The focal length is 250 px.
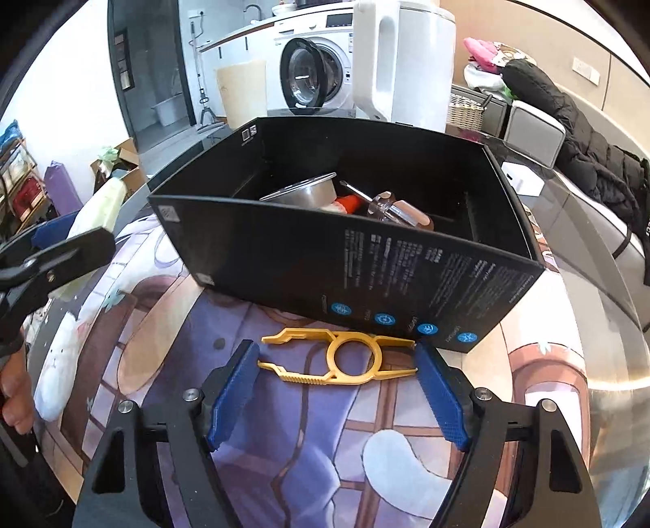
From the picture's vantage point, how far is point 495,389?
0.349 feet

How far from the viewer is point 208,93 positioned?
1549 millimetres

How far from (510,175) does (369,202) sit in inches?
8.68

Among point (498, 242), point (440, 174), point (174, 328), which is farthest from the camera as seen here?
point (440, 174)

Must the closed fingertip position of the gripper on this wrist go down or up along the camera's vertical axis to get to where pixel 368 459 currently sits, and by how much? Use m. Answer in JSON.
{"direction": "down", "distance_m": 0.043}

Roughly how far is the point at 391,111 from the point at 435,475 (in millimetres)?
367

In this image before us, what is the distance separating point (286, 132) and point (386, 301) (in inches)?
5.90

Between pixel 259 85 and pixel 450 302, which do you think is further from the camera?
pixel 259 85

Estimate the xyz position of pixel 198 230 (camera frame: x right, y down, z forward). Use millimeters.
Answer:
(-64, -24, 101)

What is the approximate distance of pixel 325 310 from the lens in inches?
4.80

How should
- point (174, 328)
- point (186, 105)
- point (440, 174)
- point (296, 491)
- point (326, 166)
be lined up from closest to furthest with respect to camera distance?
point (296, 491) < point (174, 328) < point (440, 174) < point (326, 166) < point (186, 105)

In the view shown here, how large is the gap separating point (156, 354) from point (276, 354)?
0.260ft

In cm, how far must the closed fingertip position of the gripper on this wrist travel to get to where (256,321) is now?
4.9

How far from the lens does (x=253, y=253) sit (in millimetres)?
103

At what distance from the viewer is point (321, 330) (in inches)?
4.95

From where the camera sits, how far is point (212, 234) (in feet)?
0.33

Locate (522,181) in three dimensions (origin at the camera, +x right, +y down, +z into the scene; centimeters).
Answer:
(22.6, -12.2, 22.3)

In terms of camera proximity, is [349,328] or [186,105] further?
[186,105]

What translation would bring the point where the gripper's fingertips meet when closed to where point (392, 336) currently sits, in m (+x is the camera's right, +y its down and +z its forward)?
(0.027, -0.008, -0.004)

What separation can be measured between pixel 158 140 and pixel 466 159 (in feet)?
9.53

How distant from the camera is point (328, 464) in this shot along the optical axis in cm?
8.9

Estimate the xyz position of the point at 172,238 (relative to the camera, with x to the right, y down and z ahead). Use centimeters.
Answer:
(-9.0, -2.4, 11.3)

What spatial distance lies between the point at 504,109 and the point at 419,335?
118.5cm

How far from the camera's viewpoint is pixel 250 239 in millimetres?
95

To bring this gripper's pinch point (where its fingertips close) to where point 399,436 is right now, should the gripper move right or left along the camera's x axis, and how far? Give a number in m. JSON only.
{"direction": "right", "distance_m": 0.028}

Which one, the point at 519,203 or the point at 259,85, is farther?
the point at 259,85

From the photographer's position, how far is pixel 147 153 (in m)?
1.57
